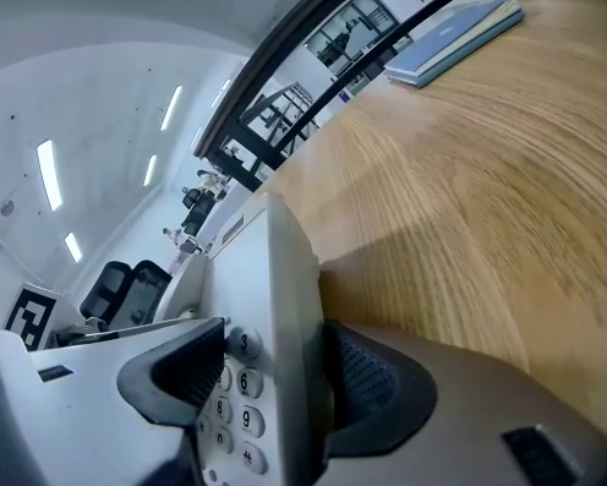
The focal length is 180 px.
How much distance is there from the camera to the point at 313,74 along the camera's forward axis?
4.325 meters

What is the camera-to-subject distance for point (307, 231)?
0.214 metres

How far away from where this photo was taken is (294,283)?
0.305ft

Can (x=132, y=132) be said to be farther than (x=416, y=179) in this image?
Yes

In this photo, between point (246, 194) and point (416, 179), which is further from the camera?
point (246, 194)

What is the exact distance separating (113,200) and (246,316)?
228.27 inches

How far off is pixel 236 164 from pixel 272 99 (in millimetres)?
1415

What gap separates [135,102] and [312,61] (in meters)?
4.837

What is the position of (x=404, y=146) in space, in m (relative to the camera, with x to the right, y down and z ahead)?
(0.099, -0.090, 0.157)

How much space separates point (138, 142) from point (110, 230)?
2513mm

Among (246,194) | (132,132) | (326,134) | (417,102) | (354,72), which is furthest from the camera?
(132,132)

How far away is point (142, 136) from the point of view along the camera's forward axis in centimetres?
297.2

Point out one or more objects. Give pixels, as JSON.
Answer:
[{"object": "keypad", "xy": [235, 405]}]

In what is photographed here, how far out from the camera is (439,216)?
0.105 m

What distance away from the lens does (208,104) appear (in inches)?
136.64

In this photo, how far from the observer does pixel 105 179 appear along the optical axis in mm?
2603

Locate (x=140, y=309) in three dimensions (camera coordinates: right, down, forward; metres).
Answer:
(-0.812, 0.356, 0.708)

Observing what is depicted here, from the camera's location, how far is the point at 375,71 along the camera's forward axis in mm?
4142
